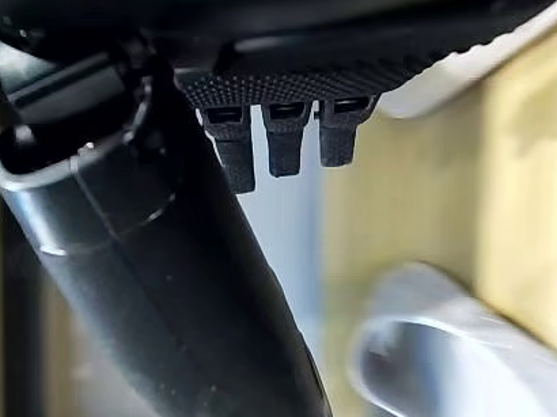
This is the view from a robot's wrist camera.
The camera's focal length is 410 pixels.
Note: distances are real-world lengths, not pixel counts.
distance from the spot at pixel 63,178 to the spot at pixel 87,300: 2 cm.
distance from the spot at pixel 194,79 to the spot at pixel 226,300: 4 cm.
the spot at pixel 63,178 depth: 5 cm.
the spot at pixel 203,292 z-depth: 7 cm.
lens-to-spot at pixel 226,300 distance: 7 cm.
